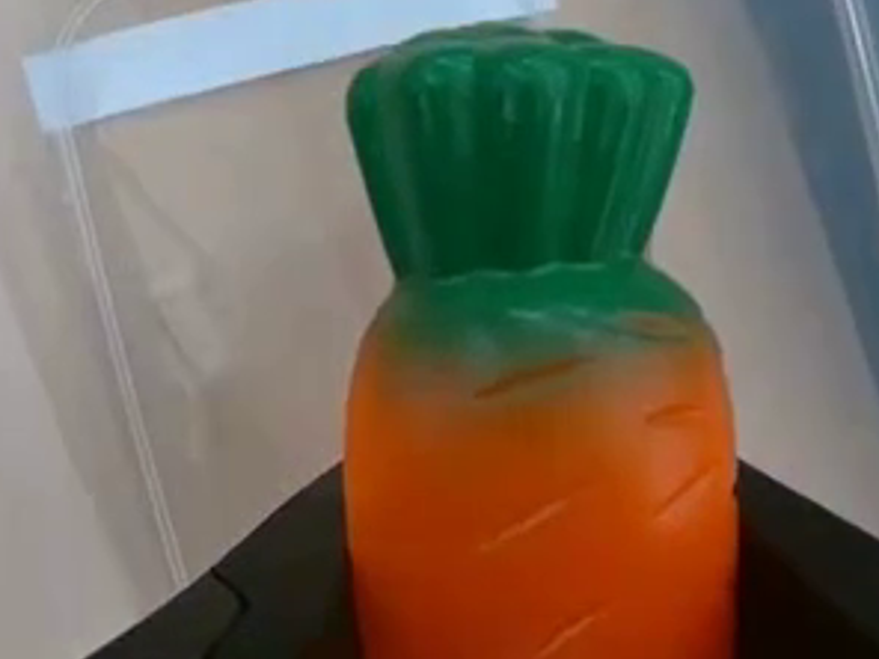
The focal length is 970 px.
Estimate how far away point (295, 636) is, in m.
0.065
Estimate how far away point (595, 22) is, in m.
0.165
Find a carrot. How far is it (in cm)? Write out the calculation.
Position in the image: (541, 446)
Endpoints: (345, 439), (732, 439)
Size in the image = 732 - 345 = 387 px
Actual size ~ 3.4 cm
Distance = focal length * actual size / size in the image = 970 * 3.4 / 387 = 8.5 cm
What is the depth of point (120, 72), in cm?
15.3
